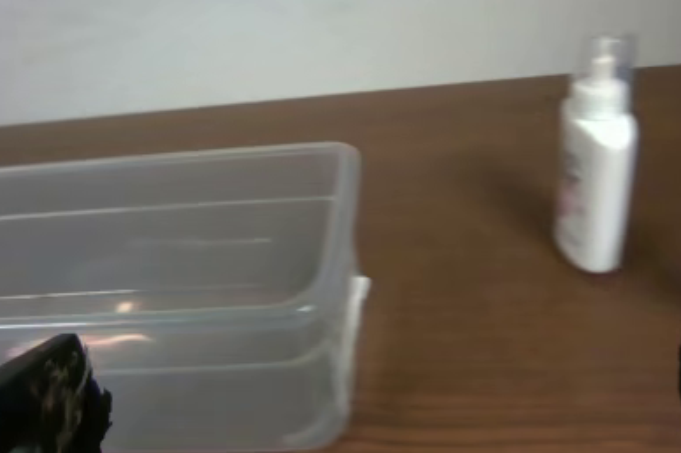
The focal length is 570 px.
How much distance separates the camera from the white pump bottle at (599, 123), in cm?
30.0 cm
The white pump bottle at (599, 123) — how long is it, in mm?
137 mm
